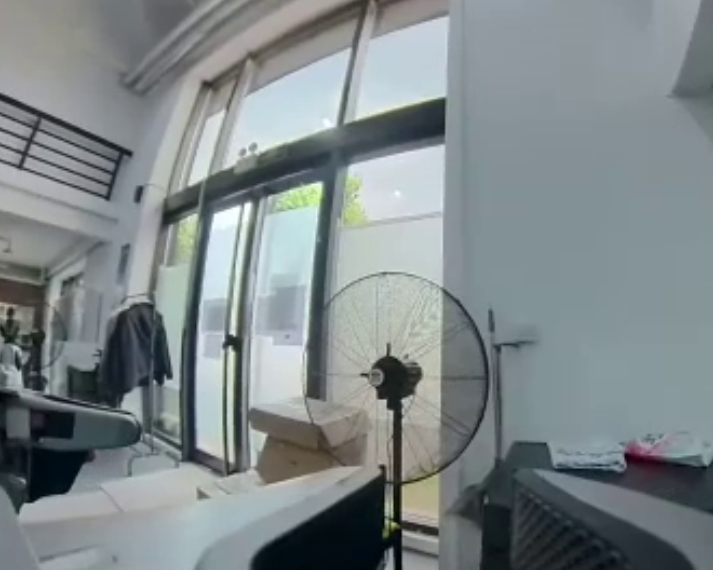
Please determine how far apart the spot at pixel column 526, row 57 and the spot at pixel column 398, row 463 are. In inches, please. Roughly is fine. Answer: approx. 83 in
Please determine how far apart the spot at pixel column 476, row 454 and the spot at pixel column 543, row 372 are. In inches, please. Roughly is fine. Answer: approx. 18 in
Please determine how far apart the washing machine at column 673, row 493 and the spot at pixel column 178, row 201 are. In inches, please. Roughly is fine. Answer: approx. 173 in
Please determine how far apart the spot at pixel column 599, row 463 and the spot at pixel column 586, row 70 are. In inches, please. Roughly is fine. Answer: approx. 70 in
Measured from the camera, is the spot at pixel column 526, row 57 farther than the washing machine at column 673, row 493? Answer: yep
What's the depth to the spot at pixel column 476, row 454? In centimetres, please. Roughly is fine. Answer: approx. 119 cm
